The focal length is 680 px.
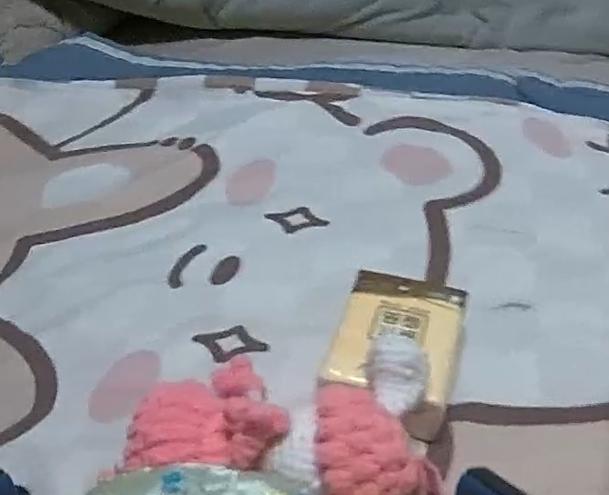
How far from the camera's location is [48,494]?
252 millimetres

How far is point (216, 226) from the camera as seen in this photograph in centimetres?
39.5

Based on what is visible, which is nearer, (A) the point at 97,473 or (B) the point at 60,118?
(A) the point at 97,473

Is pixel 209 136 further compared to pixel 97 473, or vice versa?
pixel 209 136

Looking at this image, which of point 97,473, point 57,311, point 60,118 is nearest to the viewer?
point 97,473

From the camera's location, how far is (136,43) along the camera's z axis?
70.9 centimetres

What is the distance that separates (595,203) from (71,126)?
1.269 feet

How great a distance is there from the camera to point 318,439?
22.0 centimetres

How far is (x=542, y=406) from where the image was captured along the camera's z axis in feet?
0.928

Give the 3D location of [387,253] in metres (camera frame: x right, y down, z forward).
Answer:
(0.045, 0.003, 0.367)

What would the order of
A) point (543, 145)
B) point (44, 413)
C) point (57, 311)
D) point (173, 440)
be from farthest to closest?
1. point (543, 145)
2. point (57, 311)
3. point (44, 413)
4. point (173, 440)

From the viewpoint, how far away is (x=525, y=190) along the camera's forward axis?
409 millimetres

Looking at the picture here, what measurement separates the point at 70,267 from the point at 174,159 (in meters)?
0.113

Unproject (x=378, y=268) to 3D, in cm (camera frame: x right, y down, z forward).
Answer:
(3.9, 1.1, 35.7)

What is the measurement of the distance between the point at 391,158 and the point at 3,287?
0.842ft

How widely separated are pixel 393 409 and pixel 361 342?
0.138 feet

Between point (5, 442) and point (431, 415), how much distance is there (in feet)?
0.616

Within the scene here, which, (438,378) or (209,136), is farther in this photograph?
(209,136)

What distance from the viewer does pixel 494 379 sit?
0.297m

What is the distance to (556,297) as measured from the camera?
339 millimetres

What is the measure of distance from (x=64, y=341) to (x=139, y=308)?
1.70 inches

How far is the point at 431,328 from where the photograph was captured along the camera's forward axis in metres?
0.291

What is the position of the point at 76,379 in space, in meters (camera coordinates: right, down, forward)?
(-0.108, 0.062, 0.306)
